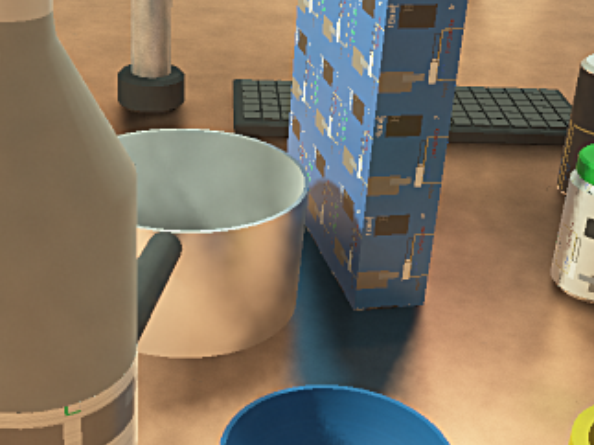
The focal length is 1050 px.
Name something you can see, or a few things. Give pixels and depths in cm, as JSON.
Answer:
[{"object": "bottle", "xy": [26, 339], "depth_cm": 37.1}]

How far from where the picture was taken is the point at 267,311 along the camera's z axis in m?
0.708

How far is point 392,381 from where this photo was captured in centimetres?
68.8

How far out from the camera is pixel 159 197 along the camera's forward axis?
32.08 inches

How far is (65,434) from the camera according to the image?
15.59 inches

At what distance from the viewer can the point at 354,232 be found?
75.0 cm

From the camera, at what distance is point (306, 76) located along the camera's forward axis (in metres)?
0.847

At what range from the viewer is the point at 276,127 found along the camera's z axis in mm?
1035
